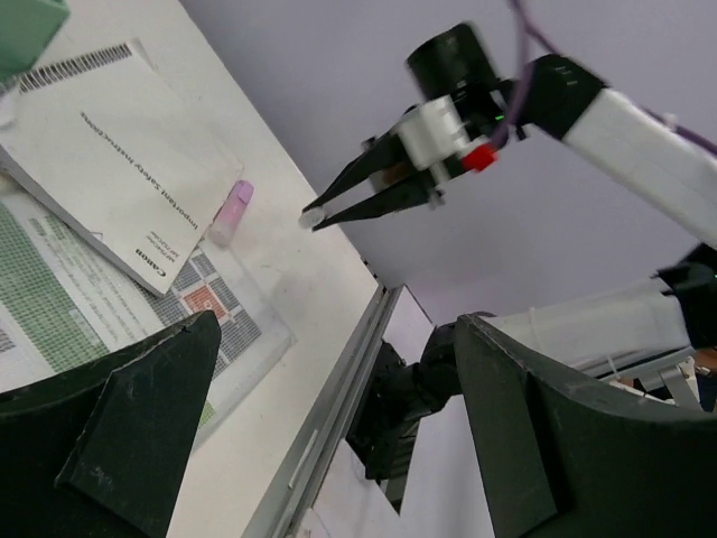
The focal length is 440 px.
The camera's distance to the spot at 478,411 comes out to 4.8 inches.
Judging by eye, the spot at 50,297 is 11.1 inches from the camera.
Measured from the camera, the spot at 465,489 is 25.4 inches away.
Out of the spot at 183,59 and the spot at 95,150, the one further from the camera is the spot at 183,59.
